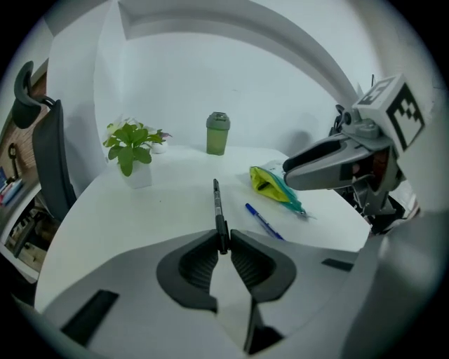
Q: Could you estimate how far the black pen at (222, 248) is from the camera? Tell me briefly.
A: Maybe 9.7cm.
Q: What would a ruler say the green jar is, lengthwise? Answer in a sentence.
A: That's around 15.2cm.
